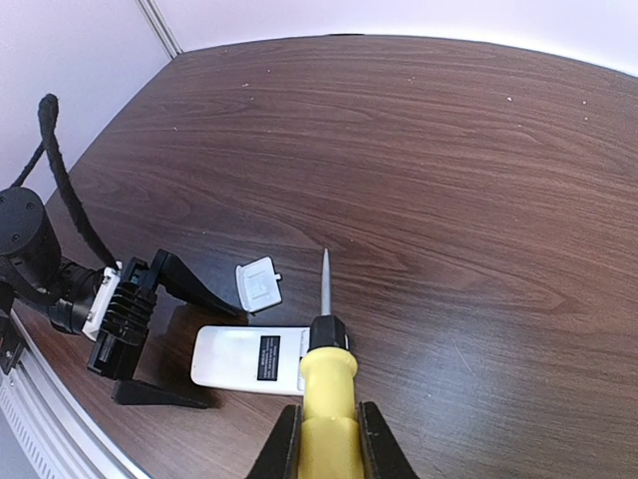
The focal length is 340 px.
Question: depth from camera for the point at (294, 402)
(in m) No need to be exact. Reply in plain English.
Answer: 0.24 meters.

Question: Say the depth of the point at (253, 323). (in m) No need to be exact. Reply in plain English.
Answer: 0.29 meters or so.

Question: What's the distance to the point at (330, 19) from the camera position? (in m) No need to be exact. Reply in plain English.
Answer: Approximately 0.58 meters.

